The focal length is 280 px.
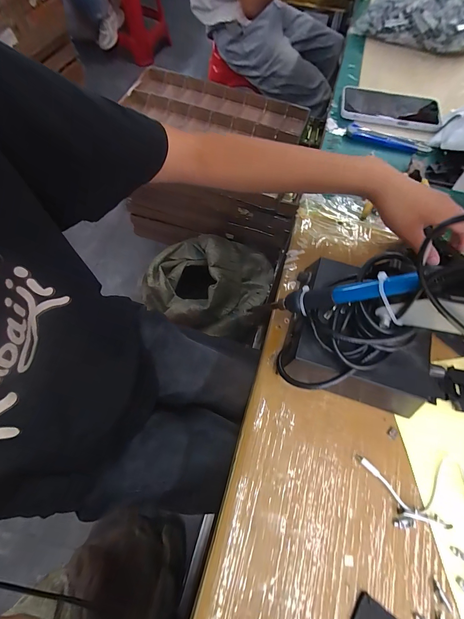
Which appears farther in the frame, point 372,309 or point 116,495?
point 116,495

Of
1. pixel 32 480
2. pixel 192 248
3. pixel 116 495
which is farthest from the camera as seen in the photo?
pixel 192 248

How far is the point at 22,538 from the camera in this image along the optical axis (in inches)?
34.67

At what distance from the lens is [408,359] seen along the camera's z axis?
0.264m

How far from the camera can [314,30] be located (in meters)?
1.063

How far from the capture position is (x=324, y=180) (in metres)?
0.319

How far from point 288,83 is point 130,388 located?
4.069 feet

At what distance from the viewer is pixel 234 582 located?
0.240 meters

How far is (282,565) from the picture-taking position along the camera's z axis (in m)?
0.245

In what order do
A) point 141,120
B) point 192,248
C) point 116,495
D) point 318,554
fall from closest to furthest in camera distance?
point 318,554 < point 141,120 < point 116,495 < point 192,248

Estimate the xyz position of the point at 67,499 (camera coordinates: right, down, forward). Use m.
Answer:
(-0.228, 0.263, 0.392)

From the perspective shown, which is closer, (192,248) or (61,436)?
(61,436)

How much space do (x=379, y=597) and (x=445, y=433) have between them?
0.509 feet

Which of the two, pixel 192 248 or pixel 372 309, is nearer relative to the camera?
pixel 372 309

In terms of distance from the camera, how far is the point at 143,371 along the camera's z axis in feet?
1.576

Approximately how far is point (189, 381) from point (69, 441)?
19.1cm

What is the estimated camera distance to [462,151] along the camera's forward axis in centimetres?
41.5

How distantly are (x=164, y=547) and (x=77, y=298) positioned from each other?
0.722 metres

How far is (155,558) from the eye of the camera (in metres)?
0.735

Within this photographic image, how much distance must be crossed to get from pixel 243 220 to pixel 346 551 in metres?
0.933

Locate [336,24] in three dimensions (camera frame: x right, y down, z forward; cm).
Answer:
(45.2, -122.8, 122.0)

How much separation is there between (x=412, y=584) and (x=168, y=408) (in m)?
0.379

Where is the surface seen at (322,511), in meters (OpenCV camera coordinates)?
(0.083, 0.187, 0.261)
